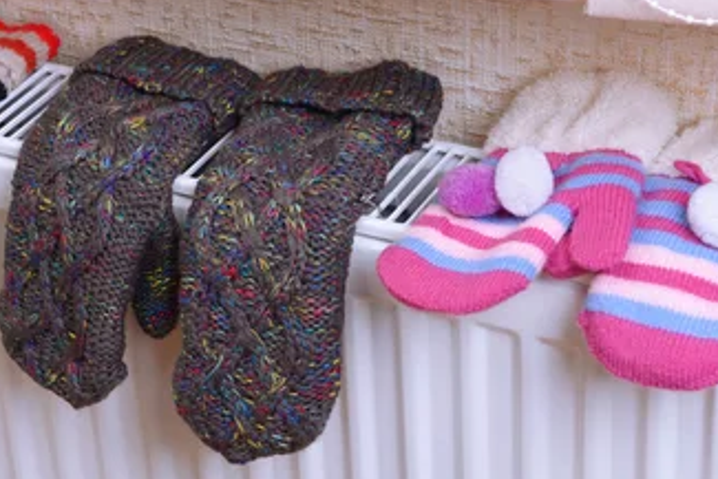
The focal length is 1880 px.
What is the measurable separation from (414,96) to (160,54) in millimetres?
171

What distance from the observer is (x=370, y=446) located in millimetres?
1116

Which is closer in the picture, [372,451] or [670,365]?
[670,365]

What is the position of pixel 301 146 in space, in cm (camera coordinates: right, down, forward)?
(-3, -5, 105)

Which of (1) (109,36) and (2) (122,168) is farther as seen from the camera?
(1) (109,36)

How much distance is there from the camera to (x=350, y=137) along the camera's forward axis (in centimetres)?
106

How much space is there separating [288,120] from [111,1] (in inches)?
7.7

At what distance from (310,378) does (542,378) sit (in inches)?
5.0

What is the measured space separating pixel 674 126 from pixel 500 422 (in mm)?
195

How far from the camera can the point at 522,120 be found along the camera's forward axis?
108cm

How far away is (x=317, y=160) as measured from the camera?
1038 millimetres

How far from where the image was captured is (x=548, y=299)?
997 millimetres

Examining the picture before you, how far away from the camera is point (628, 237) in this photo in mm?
965

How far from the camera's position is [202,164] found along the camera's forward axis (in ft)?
3.61

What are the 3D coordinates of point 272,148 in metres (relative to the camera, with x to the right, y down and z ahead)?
(-0.05, -0.05, 1.05)

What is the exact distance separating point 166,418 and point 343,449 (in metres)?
0.12

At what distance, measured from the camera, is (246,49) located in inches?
47.1

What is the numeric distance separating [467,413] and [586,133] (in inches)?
6.7

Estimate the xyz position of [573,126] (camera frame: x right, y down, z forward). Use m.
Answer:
(0.12, -0.06, 1.06)

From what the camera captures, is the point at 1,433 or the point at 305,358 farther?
the point at 1,433

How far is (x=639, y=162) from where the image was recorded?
3.39ft
